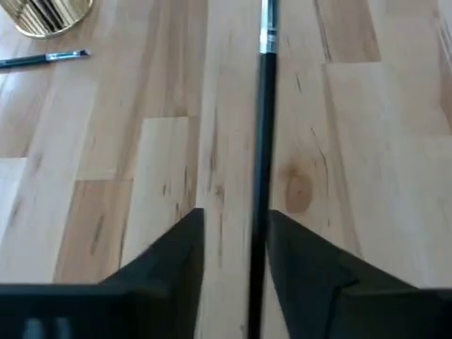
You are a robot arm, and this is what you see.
What's the depth to the thin black-handled makeup brush at (40, 59)? I need it in centimeters. Return JSON. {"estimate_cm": 26.7}
Per the end effector's camera, does it need to go up or down to point at the thin black-handled makeup brush at (40, 59)? Return JSON. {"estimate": "up"}
Which direction and how far sideways to align the fingertips with the thin black-handled makeup brush at (40, 59)? I need it in centimeters. Return JSON. Positive means right. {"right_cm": -16.4}
